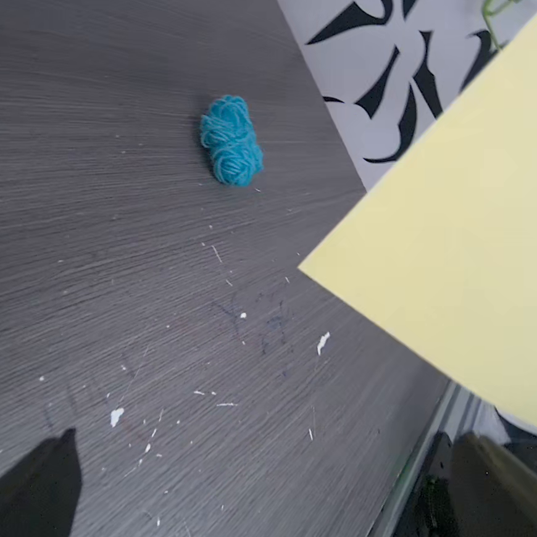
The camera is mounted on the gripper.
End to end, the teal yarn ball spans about 90 millimetres.
